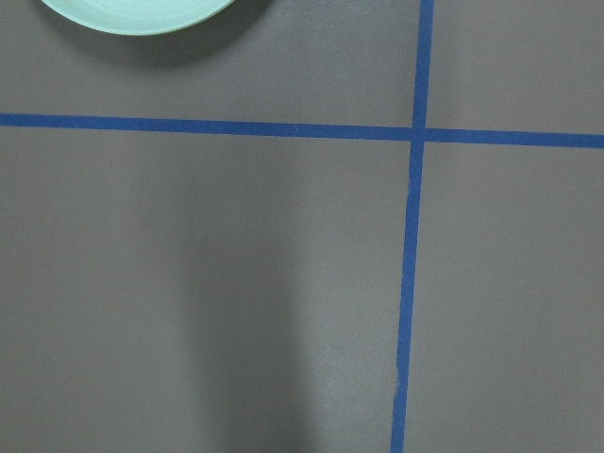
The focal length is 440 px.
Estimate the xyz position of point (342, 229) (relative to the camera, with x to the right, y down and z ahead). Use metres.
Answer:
(0.032, 0.004, 0.346)

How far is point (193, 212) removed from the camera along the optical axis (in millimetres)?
352

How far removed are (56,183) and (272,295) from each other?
20.0 centimetres

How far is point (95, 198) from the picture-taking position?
0.355 meters

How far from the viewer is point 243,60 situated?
34.0 centimetres

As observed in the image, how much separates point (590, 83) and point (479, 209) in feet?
0.407

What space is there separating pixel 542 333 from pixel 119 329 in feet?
1.124

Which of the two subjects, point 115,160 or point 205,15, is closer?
point 205,15

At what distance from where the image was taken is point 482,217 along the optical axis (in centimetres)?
33.9

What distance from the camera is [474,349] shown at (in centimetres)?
34.7

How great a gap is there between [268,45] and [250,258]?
167 mm

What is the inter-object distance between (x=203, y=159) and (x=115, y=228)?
93mm

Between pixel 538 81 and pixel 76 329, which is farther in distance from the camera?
pixel 76 329

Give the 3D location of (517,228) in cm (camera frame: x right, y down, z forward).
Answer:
(16.7, 0.3, 33.8)

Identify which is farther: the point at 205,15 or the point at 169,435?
the point at 169,435

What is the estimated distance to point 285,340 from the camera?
0.356 meters

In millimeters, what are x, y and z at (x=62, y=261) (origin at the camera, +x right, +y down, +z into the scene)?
(-199, 31, 361)

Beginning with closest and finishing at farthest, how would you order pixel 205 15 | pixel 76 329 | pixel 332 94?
pixel 205 15 → pixel 332 94 → pixel 76 329

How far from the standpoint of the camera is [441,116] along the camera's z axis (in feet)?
1.097

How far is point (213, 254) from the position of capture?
0.354m

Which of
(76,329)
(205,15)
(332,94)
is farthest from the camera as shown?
(76,329)

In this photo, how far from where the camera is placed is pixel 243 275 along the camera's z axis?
35.4 cm

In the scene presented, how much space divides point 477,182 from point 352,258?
112 mm
